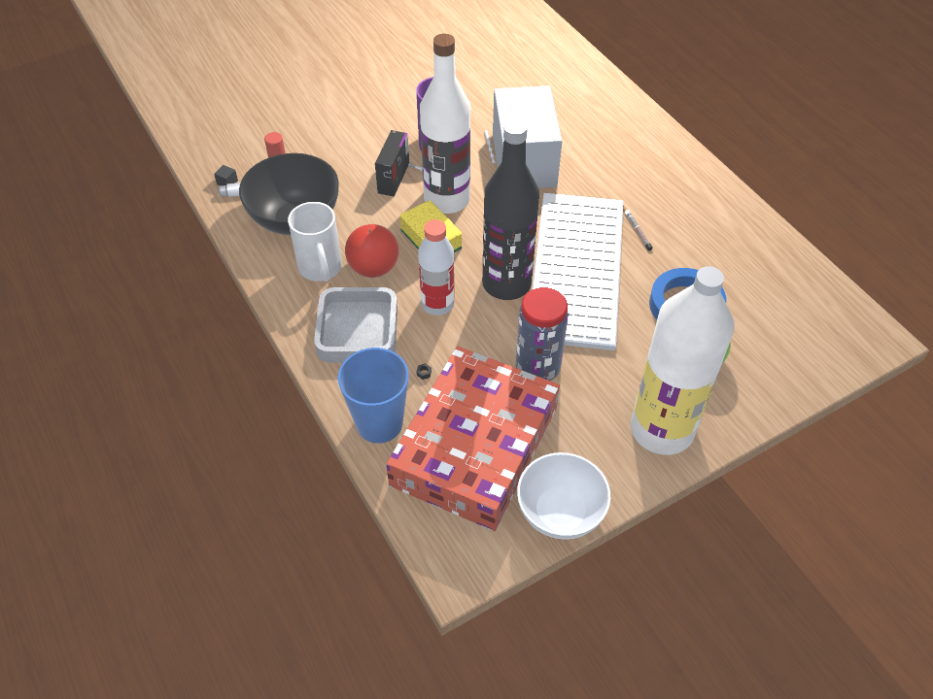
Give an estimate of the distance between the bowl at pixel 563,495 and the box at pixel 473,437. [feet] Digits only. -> 0.5
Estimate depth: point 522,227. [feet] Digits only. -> 4.3
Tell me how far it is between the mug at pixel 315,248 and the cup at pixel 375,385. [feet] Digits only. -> 0.8
